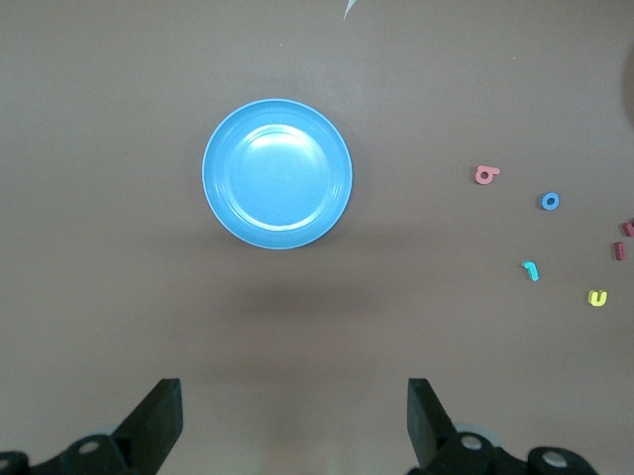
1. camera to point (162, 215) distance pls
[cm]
Depth: 53.4 centimeters.
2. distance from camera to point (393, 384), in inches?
Estimated at 23.8 inches.
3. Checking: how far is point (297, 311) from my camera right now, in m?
Depth: 0.573 meters.
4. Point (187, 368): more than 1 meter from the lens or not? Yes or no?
No
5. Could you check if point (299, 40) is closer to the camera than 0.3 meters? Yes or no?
No
